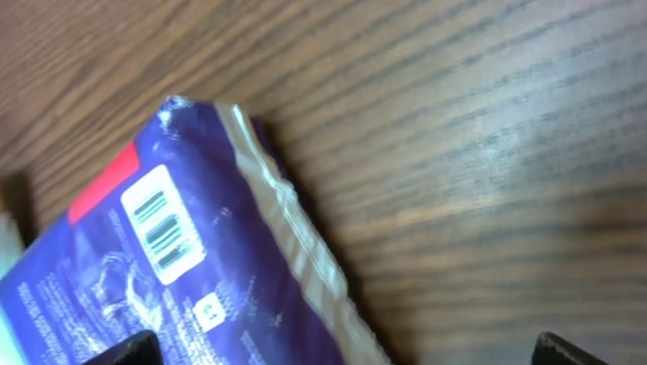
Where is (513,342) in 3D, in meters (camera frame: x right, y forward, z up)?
(0.065, 0.140, -0.055)

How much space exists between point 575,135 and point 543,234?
0.109 feet

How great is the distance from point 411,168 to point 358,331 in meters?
0.06

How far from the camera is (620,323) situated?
12.5cm

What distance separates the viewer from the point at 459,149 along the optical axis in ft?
0.48

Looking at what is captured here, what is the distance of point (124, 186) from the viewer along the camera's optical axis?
139 millimetres

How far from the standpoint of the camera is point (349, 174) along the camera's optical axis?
0.17m

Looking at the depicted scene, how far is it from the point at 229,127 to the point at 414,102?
67 millimetres

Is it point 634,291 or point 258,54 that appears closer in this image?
point 634,291

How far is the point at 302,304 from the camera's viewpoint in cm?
13.0

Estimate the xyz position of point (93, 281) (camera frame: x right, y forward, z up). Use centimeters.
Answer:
(-7.8, 14.6, -3.4)

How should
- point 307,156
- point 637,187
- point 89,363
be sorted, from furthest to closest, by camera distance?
point 307,156 → point 637,187 → point 89,363

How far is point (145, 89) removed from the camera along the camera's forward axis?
21.8 cm

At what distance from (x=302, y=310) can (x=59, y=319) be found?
94 mm

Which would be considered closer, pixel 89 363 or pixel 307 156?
pixel 89 363

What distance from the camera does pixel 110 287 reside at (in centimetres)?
14.3

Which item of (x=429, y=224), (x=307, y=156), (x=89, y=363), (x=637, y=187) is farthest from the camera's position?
(x=307, y=156)

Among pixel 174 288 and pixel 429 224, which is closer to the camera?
pixel 174 288

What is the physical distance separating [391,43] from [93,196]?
0.12 metres

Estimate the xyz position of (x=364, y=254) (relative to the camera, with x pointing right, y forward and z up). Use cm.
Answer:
(1.6, 16.5, -2.8)

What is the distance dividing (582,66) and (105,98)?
0.731 feet

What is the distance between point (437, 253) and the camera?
152 millimetres

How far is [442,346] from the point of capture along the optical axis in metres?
0.15
